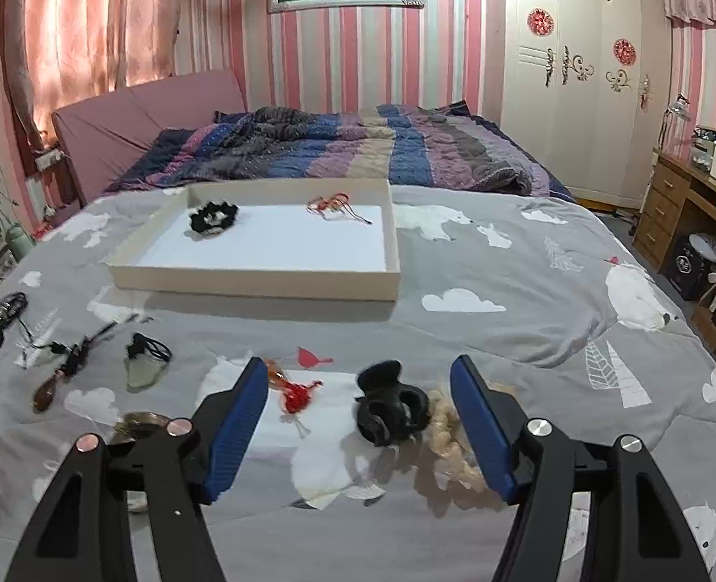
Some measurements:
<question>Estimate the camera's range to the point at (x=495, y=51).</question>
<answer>Roughly 195 centimeters.</answer>
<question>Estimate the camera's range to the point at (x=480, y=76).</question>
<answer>Roughly 235 centimeters.</answer>
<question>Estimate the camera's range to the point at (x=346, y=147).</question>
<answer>Roughly 151 centimeters.</answer>
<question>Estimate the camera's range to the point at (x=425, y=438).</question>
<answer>Roughly 21 centimeters.</answer>
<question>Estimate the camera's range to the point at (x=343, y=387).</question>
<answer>Roughly 25 centimeters.</answer>
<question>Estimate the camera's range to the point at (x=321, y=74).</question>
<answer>Roughly 252 centimeters.</answer>
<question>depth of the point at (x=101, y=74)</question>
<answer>Roughly 117 centimeters.</answer>
